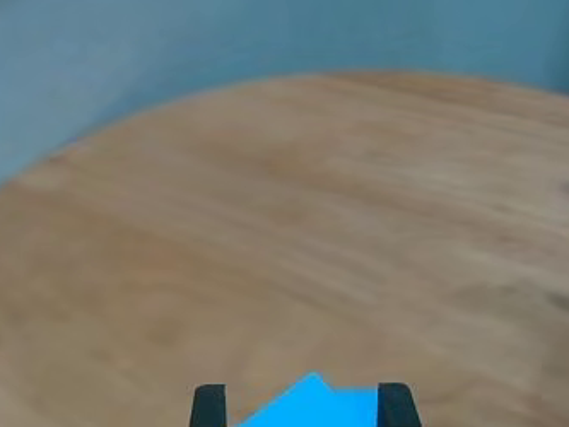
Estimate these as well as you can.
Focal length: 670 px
A string stretched from pixel (45, 125) to pixel (240, 110) would measure 5.6 inches.
Measured from the camera, pixel (451, 123) is 18.1 inches away.
Pixel (178, 60) and pixel (224, 81) are 2.3 inches apart.
The depth of pixel (45, 125) is 19.0 inches.
Pixel (482, 137) sits 17.6 inches from the camera.
Relative to the camera, pixel (178, 60) sits at a depth of 21.3 inches.
